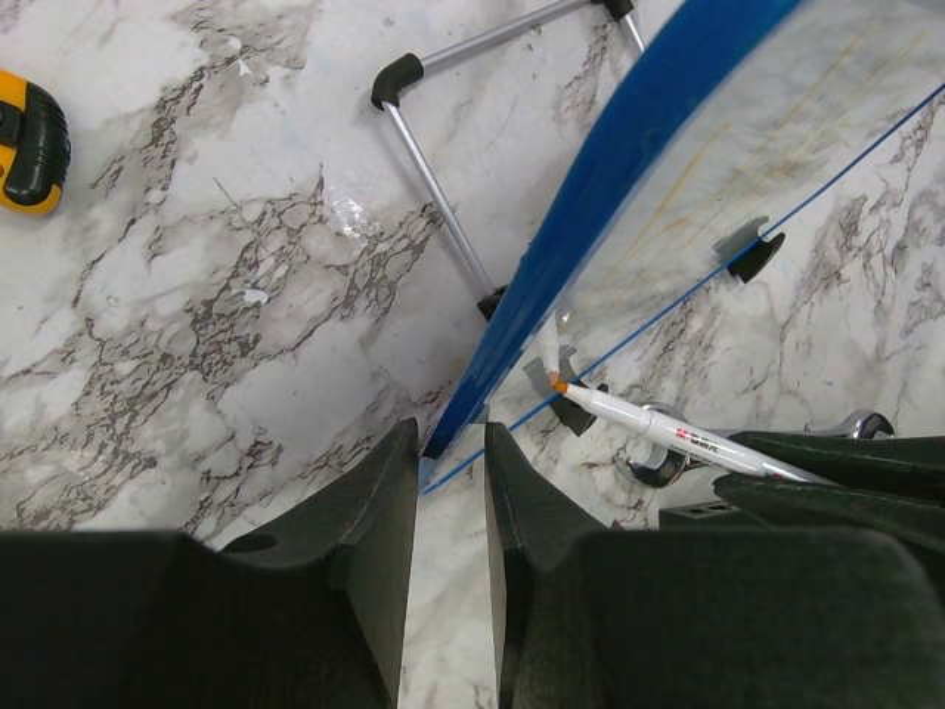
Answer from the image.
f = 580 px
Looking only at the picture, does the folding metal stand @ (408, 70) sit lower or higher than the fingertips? The folding metal stand @ (408, 70) is higher in the picture.
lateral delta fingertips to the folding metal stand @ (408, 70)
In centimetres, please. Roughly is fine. 2 centimetres left.
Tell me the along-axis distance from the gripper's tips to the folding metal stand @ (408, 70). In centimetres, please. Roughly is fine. Roughly 16 centimetres ahead of the tips.
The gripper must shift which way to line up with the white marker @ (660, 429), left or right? Should be right.
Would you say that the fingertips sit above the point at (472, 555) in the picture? Yes.
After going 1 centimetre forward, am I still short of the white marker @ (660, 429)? Yes.
